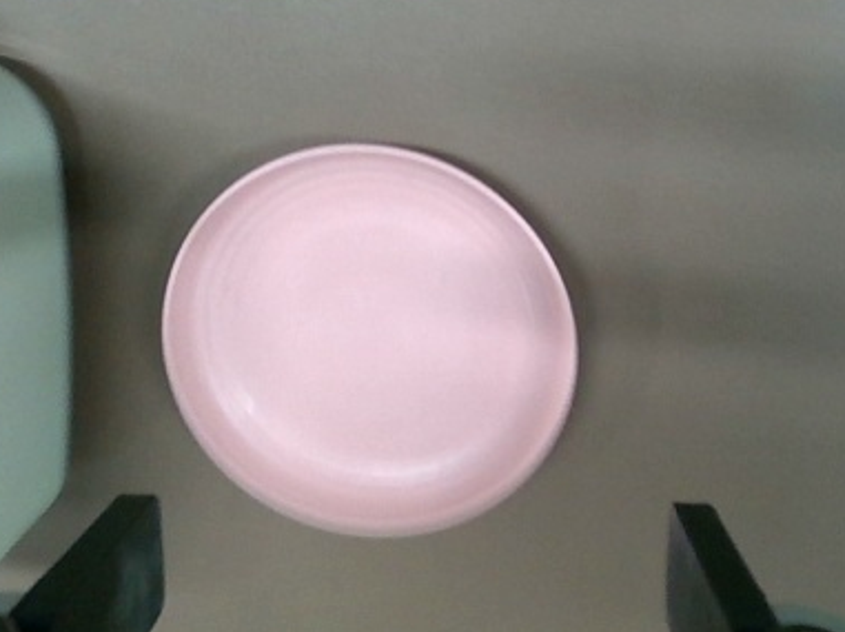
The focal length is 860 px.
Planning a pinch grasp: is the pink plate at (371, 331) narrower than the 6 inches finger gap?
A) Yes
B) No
B)
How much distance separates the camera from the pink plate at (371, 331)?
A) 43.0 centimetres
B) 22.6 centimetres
A)
